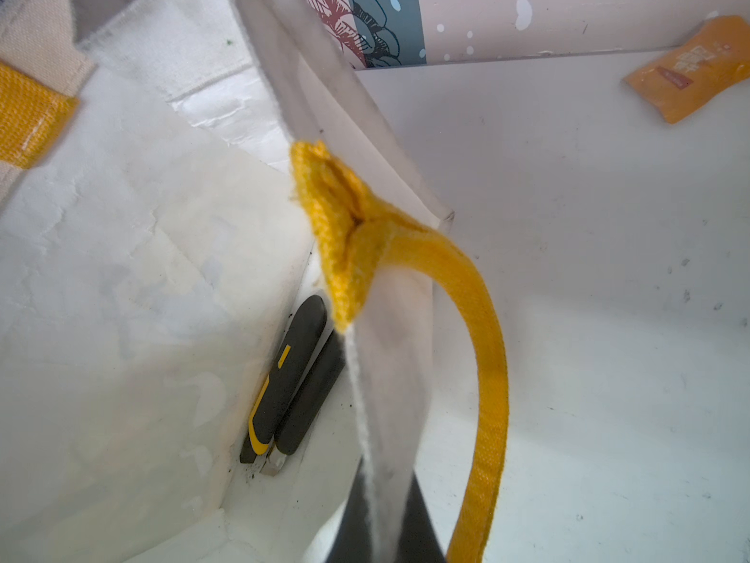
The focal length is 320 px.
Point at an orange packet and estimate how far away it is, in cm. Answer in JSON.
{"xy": [700, 67], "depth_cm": 27.1}
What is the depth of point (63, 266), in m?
0.17
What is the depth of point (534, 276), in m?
0.28
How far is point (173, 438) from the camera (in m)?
0.24
